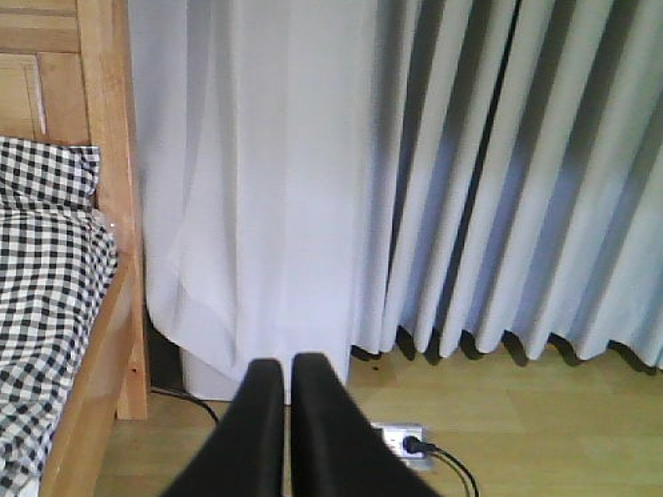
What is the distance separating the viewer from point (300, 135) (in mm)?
1099

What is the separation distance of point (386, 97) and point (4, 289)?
715 mm

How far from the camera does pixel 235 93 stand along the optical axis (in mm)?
1051

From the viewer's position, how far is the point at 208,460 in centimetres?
8.4

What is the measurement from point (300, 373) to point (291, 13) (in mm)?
975

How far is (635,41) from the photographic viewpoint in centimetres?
122.7

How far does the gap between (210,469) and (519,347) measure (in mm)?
1675

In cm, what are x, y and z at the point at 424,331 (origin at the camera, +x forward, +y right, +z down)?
(152.0, 21.0, 18.7)

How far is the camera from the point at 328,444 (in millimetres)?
88

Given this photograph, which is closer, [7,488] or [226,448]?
[226,448]

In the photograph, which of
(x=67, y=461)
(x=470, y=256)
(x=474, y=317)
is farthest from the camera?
(x=474, y=317)

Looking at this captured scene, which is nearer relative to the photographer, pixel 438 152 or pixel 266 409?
pixel 266 409

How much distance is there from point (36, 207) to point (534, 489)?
1.035 m

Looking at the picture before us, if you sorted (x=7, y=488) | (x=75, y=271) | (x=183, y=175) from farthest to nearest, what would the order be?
1. (x=183, y=175)
2. (x=75, y=271)
3. (x=7, y=488)

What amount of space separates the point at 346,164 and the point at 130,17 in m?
0.425

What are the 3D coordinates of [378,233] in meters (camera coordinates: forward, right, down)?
(1.343, 0.094, -0.029)

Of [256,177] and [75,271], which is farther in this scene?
[256,177]

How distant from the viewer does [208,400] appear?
4.589ft

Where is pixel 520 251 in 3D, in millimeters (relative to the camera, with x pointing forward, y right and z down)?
(1453, 403, 6)

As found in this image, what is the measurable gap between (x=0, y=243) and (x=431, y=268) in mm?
884

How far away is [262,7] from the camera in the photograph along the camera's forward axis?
999mm

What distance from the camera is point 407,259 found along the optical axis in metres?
1.407

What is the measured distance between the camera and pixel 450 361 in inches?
63.26
